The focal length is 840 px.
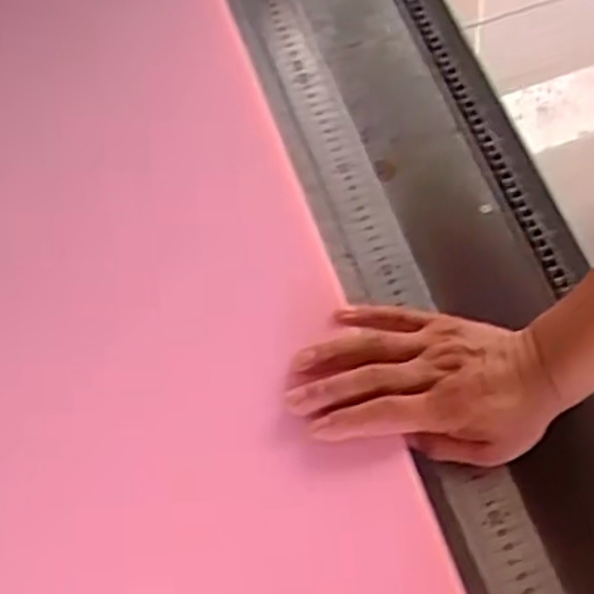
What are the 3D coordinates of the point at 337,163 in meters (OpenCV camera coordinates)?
(0.035, -0.103, 0.673)

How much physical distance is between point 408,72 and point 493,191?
13.9cm

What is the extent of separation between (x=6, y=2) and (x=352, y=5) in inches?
13.04

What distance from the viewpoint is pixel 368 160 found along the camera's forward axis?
0.669 m

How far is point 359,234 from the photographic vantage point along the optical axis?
0.635 m

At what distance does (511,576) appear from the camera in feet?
1.637

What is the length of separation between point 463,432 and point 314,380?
0.097m

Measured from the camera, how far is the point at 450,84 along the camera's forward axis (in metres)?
0.702

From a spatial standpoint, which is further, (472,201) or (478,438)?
(472,201)

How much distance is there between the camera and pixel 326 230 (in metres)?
0.642

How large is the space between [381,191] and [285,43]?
177 millimetres

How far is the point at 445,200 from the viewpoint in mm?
670

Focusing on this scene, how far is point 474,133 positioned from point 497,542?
32.8cm

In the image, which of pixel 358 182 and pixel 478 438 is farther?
pixel 358 182

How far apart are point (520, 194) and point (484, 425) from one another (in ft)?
0.736

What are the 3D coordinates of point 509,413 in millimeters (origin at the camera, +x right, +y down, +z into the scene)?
(132, 72, 500)

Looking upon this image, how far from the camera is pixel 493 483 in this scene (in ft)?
1.730

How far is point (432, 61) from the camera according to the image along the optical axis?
71.1cm

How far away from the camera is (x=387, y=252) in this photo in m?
0.627

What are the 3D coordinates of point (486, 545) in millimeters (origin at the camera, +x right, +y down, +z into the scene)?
(121, 159, 511)
